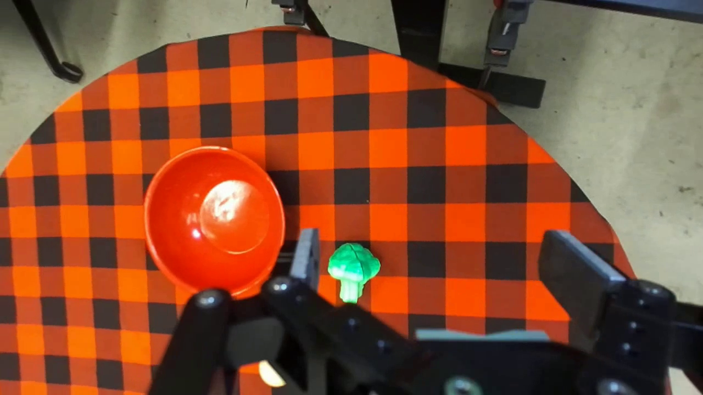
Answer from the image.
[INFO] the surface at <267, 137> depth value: 46 cm
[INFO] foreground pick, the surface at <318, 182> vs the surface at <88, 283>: The surface at <318, 182>
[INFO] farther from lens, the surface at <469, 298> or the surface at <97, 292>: The surface at <97, 292>
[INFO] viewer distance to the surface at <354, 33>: 112 cm
